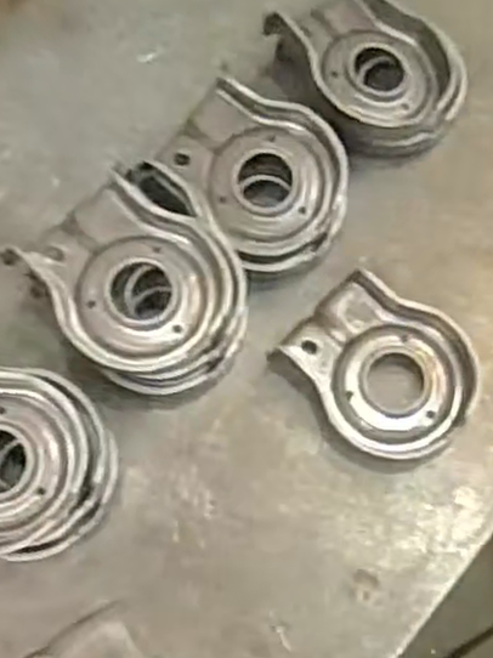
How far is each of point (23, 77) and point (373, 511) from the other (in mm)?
392

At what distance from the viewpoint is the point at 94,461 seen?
513 millimetres

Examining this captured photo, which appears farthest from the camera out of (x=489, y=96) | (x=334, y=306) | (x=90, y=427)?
(x=489, y=96)

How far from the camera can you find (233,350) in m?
0.56

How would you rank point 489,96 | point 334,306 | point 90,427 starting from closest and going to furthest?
point 90,427
point 334,306
point 489,96

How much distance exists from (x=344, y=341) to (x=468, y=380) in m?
0.09

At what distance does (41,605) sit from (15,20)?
0.43 meters

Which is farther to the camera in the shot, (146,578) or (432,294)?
(432,294)

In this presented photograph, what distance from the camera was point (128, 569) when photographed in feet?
1.74

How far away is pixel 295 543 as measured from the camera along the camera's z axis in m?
0.53

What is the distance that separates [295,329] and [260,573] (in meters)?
0.16

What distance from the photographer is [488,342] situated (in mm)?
570

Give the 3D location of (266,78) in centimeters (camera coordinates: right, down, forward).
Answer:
(1.6, -17.9, 65.2)

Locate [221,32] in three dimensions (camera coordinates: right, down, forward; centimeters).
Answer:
(-1.6, -21.1, 65.4)

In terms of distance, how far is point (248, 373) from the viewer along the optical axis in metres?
0.57

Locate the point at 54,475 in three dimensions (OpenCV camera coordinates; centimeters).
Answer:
(-11.2, 8.6, 51.7)

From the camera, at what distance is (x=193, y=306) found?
54.4cm

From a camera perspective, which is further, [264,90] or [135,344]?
[264,90]

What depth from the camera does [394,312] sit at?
56.2 centimetres

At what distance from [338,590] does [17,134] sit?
38.3cm

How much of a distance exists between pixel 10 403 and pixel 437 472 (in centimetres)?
26.4

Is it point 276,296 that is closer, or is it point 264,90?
point 276,296

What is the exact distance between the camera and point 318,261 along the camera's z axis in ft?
1.94
